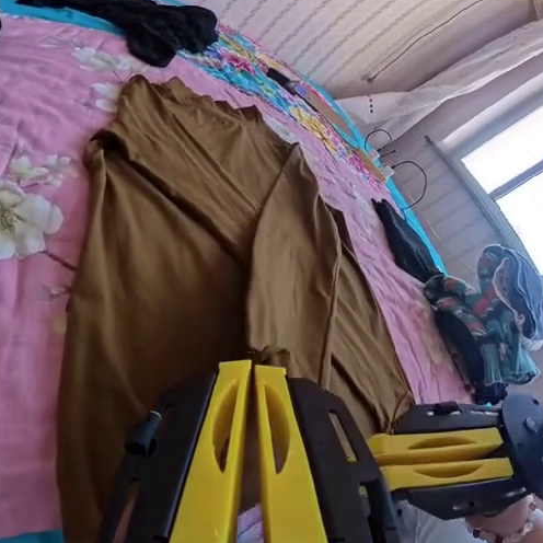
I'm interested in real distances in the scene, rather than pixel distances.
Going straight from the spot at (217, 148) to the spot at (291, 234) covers 7.2 in.
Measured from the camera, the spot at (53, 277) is 7.3 in away.
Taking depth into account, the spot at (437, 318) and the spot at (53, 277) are 31.8 in apart.
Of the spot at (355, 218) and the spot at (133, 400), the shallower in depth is the spot at (133, 400).
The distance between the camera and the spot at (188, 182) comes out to 14.1 in.
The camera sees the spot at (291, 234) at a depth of 16.4 in.
